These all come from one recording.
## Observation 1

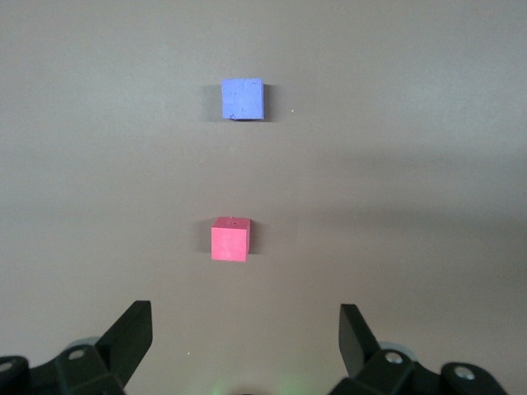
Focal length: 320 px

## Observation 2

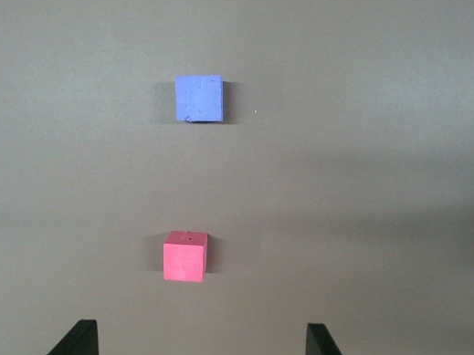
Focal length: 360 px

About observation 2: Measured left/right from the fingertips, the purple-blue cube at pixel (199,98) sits 2.4 cm left.
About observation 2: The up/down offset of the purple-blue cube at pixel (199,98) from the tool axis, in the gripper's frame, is 18.3 cm up.
